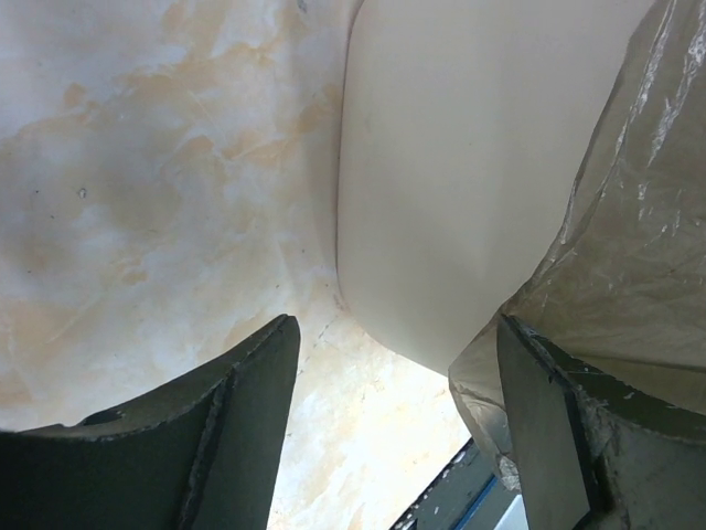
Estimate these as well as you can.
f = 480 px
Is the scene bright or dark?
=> The scene is fairly bright, with the pale surface at the lower middle looking the brightest.
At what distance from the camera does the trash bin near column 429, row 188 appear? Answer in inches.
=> 6.2 in.
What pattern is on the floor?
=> It has a marble-like pattern of cream and pale orange-brown patches.
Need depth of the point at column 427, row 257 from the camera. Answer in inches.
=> 6.6 in.
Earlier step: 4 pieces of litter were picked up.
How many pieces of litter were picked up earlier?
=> 4 pieces
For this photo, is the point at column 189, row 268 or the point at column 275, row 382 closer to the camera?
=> The point at column 275, row 382.
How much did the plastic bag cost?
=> Can't tell from the photo.
